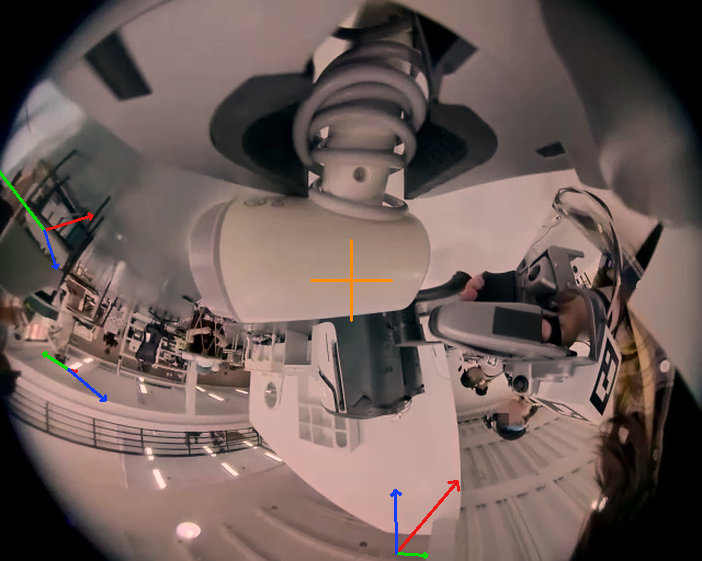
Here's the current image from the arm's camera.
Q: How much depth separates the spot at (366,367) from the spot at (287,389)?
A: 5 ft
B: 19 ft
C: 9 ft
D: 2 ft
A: A
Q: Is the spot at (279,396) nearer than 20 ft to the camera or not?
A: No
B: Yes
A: B
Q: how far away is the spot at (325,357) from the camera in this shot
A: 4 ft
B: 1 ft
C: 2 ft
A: A
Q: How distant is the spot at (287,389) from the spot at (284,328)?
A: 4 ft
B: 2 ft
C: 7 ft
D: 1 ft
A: A
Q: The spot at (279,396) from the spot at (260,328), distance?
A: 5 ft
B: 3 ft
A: A
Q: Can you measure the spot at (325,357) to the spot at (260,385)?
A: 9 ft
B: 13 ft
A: A
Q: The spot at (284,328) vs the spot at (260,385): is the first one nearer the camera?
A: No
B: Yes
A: B
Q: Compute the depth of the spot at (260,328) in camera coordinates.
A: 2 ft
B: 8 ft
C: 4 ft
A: B
